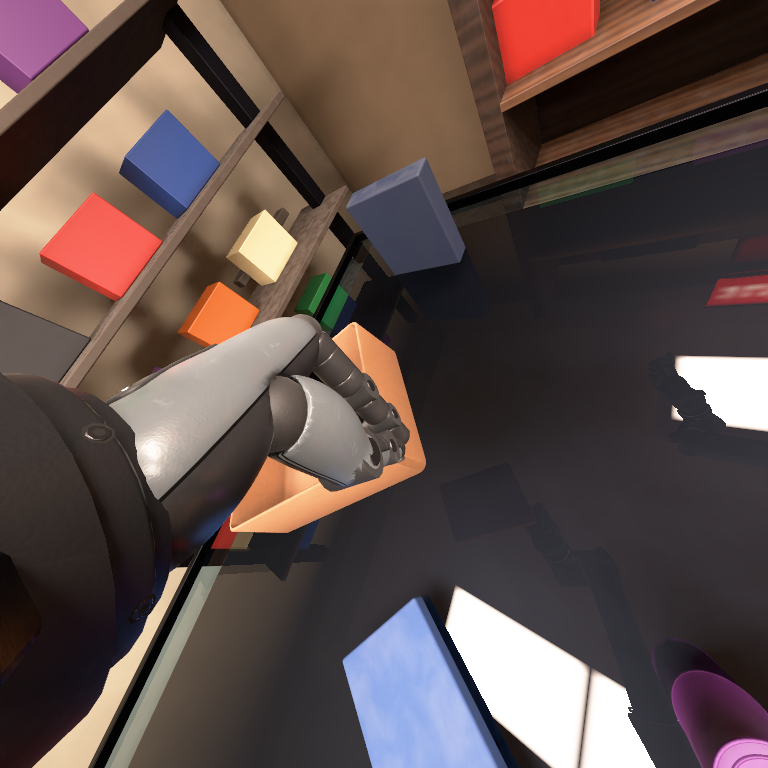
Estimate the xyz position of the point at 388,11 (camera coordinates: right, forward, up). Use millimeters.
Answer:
(25, 1521, 2041)

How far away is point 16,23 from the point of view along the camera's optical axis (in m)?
0.819

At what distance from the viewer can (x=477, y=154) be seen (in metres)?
1.996

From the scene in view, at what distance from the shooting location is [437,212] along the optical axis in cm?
56.5

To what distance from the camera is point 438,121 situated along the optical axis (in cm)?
189.8

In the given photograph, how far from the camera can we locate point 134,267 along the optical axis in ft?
3.491

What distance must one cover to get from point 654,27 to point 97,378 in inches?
100.50

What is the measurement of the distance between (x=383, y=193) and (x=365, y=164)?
2322mm

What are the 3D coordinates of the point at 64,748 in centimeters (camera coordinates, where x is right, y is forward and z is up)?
(-175.1, 152.1, -199.8)

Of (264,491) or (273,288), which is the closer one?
(264,491)

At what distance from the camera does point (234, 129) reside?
185.2 centimetres

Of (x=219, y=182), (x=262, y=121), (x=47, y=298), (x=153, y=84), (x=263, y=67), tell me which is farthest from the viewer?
(x=263, y=67)

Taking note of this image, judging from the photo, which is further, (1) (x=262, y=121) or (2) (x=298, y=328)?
(1) (x=262, y=121)

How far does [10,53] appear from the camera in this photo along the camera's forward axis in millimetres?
817

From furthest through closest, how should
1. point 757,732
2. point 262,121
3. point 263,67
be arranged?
1. point 263,67
2. point 262,121
3. point 757,732

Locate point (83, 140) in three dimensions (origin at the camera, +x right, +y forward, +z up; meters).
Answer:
(-1.476, 1.363, 1.196)

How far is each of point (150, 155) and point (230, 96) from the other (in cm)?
50.0

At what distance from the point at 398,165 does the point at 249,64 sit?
1164mm

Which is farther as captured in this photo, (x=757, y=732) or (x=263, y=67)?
(x=263, y=67)

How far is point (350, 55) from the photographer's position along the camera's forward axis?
1.744m

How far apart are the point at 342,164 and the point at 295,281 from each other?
1.762 metres

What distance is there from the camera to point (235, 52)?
1814 millimetres

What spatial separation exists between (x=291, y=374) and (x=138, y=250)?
1.428 metres
